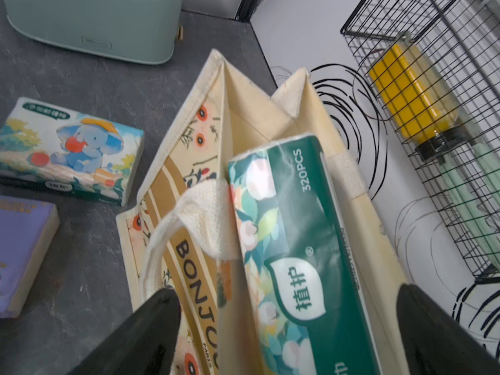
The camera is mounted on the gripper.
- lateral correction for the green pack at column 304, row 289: right 0.7 centimeters
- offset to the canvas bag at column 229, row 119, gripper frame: left 3.7 centimeters, then up 3.2 centimeters, then forward 8.6 centimeters
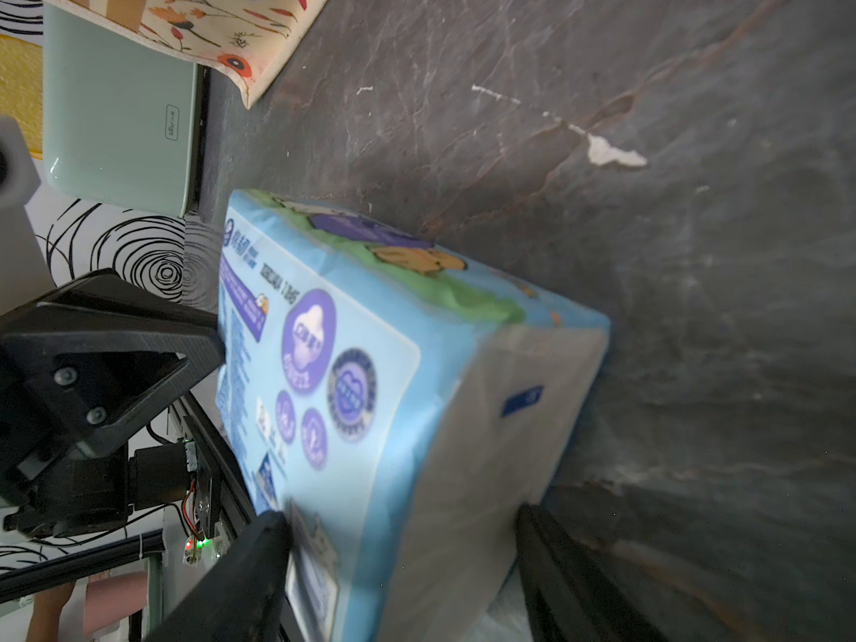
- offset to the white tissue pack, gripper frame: right 0.0 centimeters, then up 5.0 centimeters, then back 0.8 centimeters
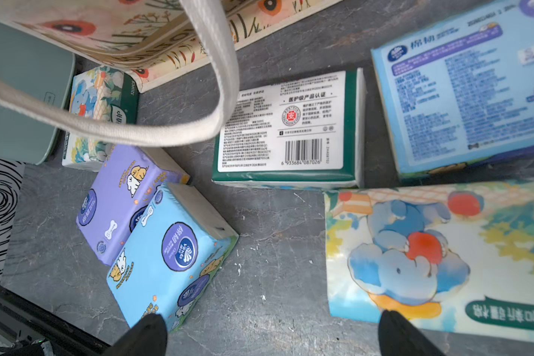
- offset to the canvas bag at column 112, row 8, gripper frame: left 15.7 centimeters, then up 12.0 centimeters, then forward 22.6 centimeters
